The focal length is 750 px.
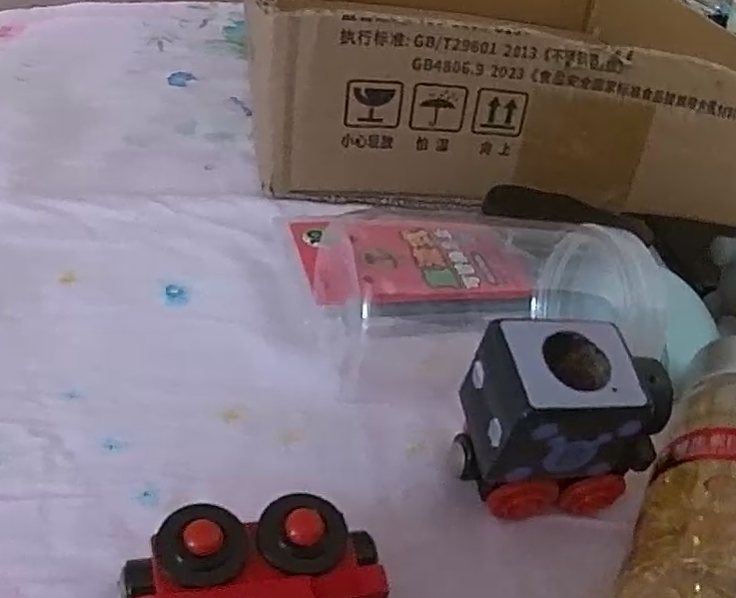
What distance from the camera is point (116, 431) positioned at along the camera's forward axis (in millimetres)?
186

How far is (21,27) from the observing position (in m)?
0.411

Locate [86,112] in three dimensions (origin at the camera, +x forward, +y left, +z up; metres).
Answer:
(0.325, 0.126, 0.092)

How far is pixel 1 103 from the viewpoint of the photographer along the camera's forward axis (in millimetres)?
326

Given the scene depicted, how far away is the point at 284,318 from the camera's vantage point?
0.231 m

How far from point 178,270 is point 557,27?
0.378 m

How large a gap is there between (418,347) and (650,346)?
2.81 inches

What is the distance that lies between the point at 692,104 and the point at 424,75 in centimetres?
11.3

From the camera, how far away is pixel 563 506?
184 millimetres

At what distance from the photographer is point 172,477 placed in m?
0.178

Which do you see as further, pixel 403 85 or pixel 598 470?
pixel 403 85

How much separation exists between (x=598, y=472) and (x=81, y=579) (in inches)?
5.01

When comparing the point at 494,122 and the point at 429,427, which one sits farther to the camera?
the point at 494,122

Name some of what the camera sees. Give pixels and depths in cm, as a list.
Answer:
- cardboard box [510, 88]: 26.5 cm

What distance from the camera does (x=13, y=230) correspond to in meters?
0.246

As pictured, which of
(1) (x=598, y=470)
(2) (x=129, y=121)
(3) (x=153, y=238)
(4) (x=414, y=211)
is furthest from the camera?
(2) (x=129, y=121)

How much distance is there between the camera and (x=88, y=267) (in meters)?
0.237

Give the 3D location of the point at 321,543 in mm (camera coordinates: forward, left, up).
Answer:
(135, 8, -46)
